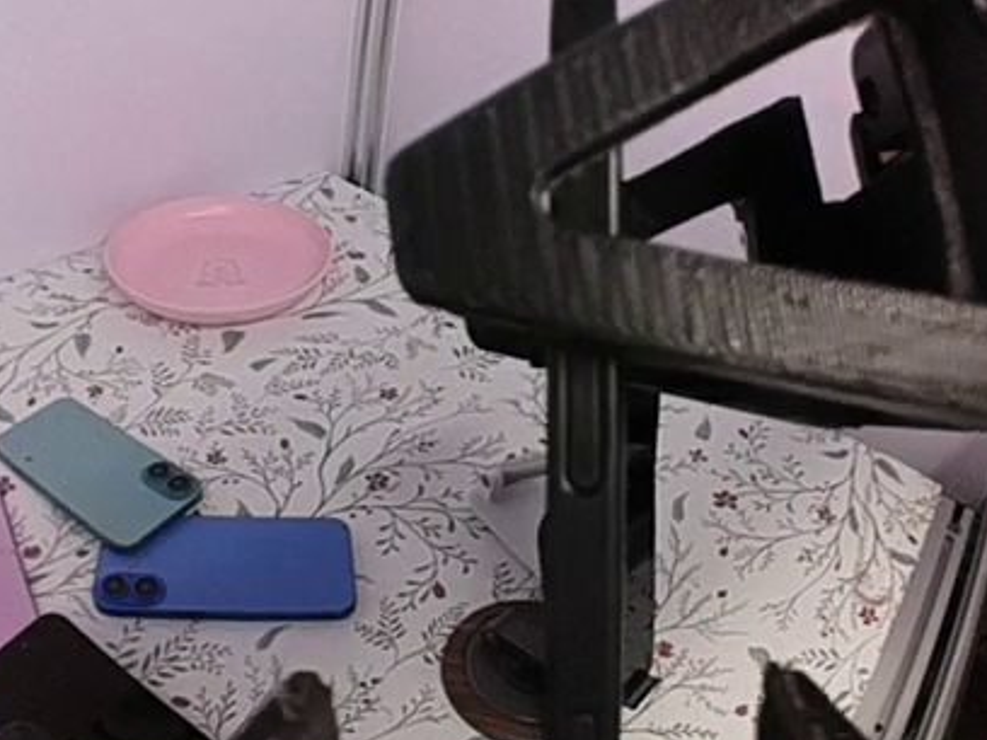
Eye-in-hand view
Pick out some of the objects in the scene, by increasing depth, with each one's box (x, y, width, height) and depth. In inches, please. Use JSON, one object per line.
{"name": "blue smartphone", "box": [94, 515, 262, 104], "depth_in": 16.2}
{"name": "pink plate", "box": [104, 198, 227, 126], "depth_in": 26.4}

